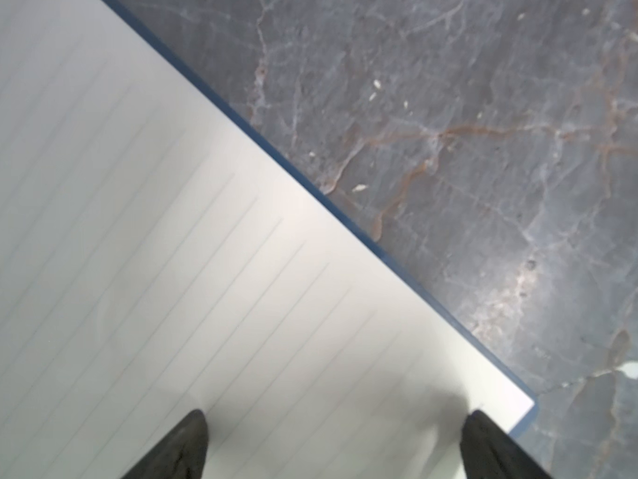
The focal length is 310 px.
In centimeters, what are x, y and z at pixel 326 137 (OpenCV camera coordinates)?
(0.2, -2.8, 9.2)

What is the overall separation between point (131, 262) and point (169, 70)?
53 millimetres

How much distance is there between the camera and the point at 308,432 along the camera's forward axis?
0.321 feet

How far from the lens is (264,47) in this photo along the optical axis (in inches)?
3.58

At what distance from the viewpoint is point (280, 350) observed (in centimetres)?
9.6

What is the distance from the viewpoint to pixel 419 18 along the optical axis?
0.088 metres

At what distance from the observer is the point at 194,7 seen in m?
0.091

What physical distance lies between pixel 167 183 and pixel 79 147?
0.089ft

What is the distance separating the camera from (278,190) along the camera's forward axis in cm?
9.3

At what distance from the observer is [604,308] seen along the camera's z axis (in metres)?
0.091

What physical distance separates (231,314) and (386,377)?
0.051 m

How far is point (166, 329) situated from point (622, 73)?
5.95 inches

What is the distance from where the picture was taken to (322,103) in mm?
91

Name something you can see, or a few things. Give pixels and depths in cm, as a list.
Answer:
- paper (109, 250): 9.8 cm

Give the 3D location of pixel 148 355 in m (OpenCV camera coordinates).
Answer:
(-0.052, 0.033, 0.099)
